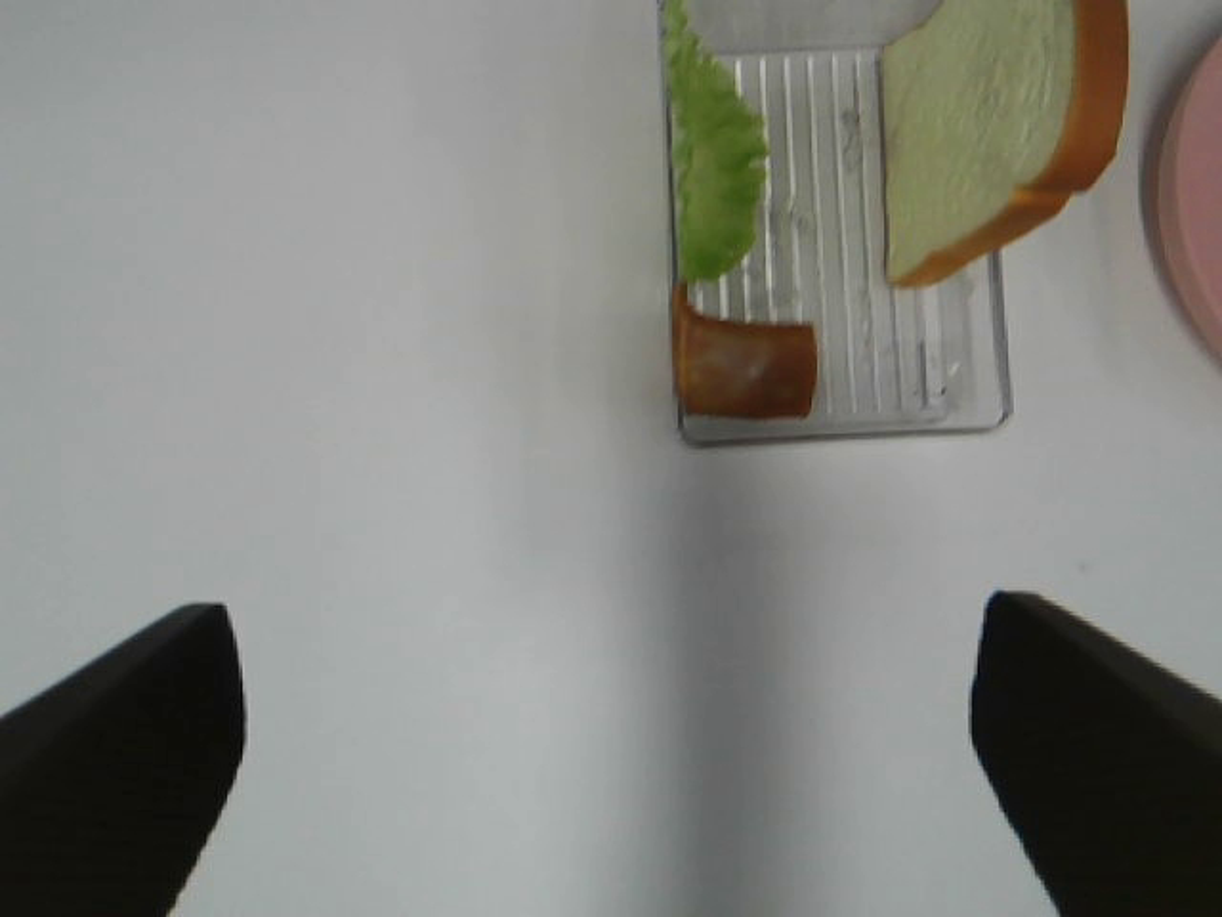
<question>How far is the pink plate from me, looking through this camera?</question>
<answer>40.6 cm</answer>
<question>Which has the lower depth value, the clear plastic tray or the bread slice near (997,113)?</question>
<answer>the bread slice</answer>
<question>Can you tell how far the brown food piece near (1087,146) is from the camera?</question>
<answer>28.7 cm</answer>
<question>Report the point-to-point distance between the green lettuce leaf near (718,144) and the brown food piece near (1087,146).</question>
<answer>16.3 cm</answer>
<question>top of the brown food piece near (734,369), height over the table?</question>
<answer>1.7 cm</answer>
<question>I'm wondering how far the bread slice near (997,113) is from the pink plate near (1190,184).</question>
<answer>14.1 cm</answer>
